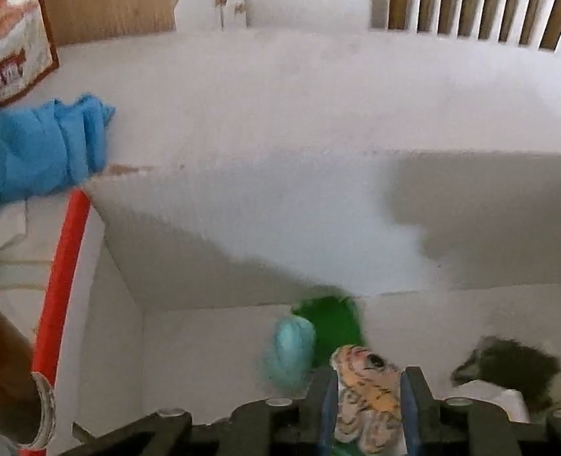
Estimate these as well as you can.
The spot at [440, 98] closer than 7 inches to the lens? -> Nope.
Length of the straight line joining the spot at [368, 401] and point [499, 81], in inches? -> ~14.3 inches.
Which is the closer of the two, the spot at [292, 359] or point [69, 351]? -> Point [69, 351].
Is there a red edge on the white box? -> Yes, the box has a red strip along its left edge.
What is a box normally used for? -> Holding or storing things
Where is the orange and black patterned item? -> It is in the white box, next to the green item.
